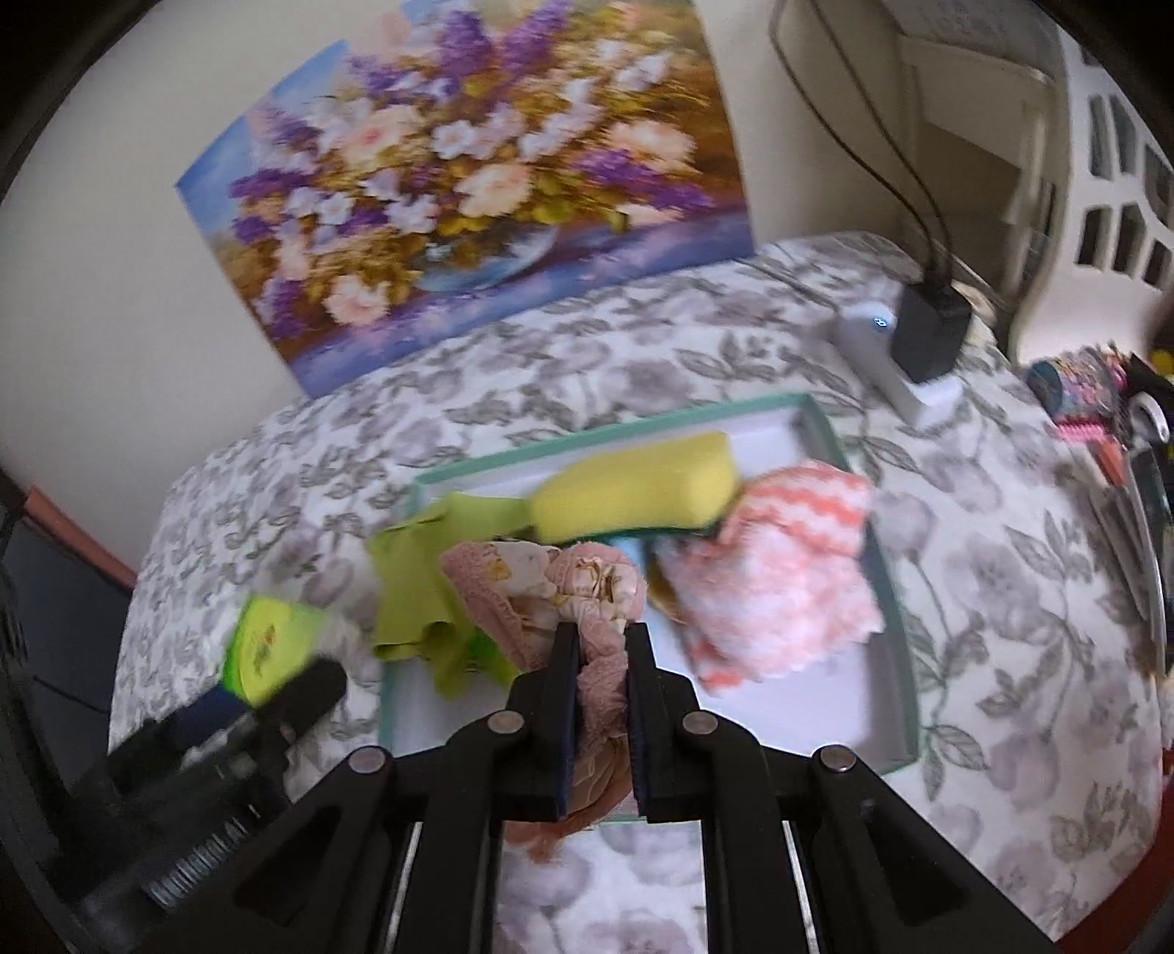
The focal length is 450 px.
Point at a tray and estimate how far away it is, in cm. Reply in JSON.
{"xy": [858, 700], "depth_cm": 19.3}
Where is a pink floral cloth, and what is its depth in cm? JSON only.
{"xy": [776, 594], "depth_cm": 17.5}
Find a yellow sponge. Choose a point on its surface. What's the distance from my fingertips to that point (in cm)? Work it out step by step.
Where the fingertips would meet: pixel (599, 641), depth ≈ 12.9 cm
Yellow sponge: pixel (674, 485), depth ≈ 18.8 cm
Forward = object depth − fingertip depth = 18.8 − 12.9 = 5.9 cm
Right of the fingertips ≈ 3.2 cm
Down from the fingertips ≈ -5.0 cm
Total distance = √(forward² + right² + down²) = √(5.9² + 3.2² + (-5.0)²) = 8.4 cm
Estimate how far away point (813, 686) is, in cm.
20.5
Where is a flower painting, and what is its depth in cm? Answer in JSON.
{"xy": [458, 166], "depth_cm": 32.7}
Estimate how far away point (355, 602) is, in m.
0.322
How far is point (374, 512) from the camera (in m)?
0.365
